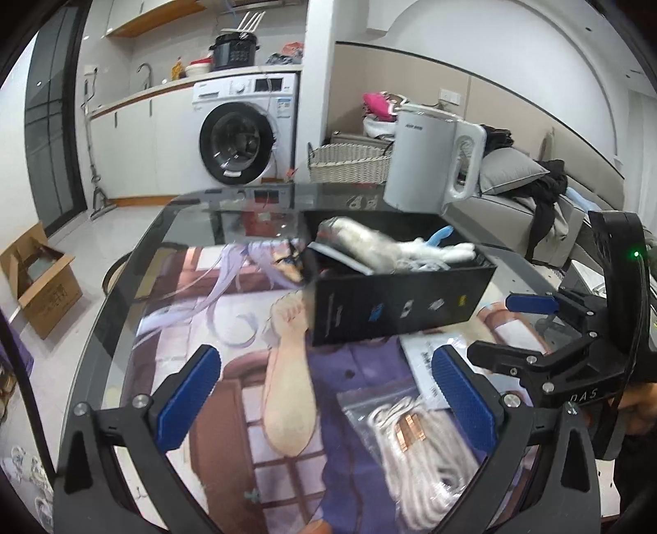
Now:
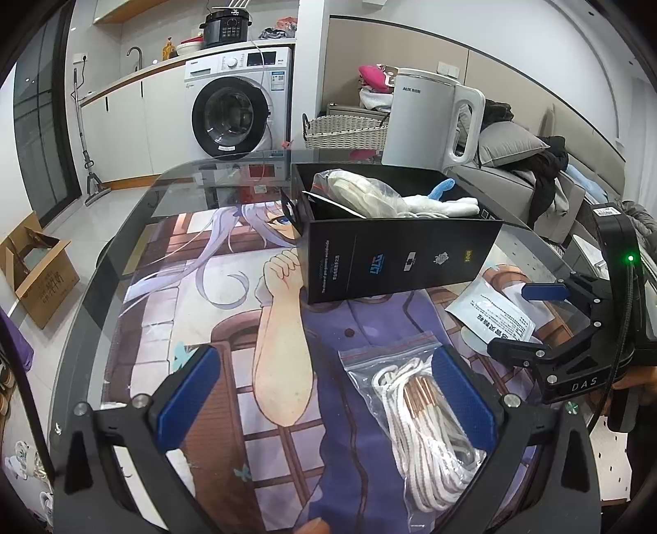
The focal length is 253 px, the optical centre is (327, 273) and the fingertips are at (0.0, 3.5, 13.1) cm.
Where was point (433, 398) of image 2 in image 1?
[423, 433]
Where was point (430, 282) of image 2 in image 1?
[426, 324]
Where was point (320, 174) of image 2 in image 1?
[325, 222]
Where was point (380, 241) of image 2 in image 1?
[380, 291]
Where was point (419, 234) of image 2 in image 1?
[416, 284]
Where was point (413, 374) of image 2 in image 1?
[404, 413]
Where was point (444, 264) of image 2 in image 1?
[439, 309]
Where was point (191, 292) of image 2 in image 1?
[202, 330]
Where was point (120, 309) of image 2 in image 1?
[132, 341]
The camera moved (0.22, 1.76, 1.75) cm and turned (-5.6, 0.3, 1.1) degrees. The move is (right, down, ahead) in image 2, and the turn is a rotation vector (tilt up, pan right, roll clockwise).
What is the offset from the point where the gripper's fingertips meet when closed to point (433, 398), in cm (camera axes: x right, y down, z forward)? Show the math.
In image 1: (423, 433)
Lens distortion: too large to triangulate
Depth by eye ≈ 12.4 cm
Right of the camera ≈ 6.1 cm
Down from the camera ≈ 7.2 cm
Offset = (right, down, depth) − fingertips = (6.1, 7.2, 12.4) − (0.0, 3.5, 13.1) = (6.1, 3.7, -0.7) cm
Between the fingers? no
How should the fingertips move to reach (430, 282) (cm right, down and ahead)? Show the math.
In image 1: (426, 324)
Lens distortion: too large to triangulate
Depth by eye ≈ 21.5 cm
Right of the camera ≈ 9.3 cm
Down from the camera ≈ 0.8 cm
Offset = (right, down, depth) − fingertips = (9.3, 0.8, 21.5) − (0.0, 3.5, 13.1) = (9.3, -2.7, 8.4) cm
Between the fingers? no
